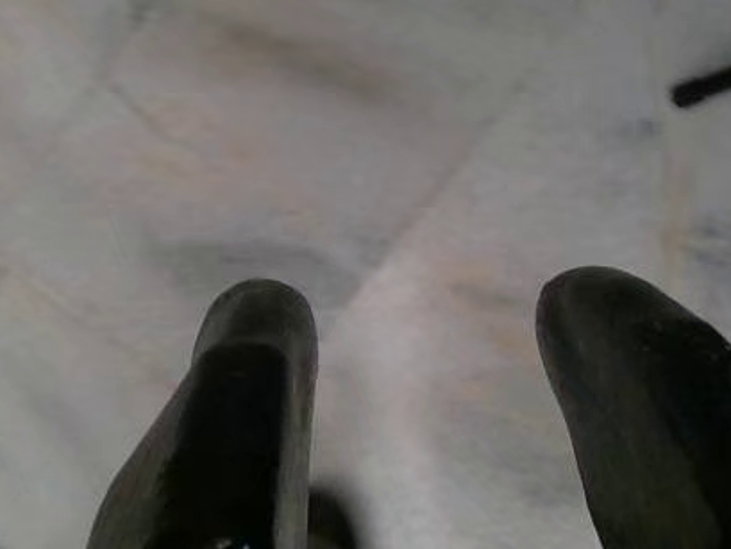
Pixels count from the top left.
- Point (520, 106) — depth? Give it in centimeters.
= 68.7
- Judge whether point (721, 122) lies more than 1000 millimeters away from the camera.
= No.
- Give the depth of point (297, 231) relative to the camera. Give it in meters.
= 0.661
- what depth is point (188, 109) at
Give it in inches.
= 26.5
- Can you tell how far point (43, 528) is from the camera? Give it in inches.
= 24.4
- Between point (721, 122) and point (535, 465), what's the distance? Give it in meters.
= 0.369
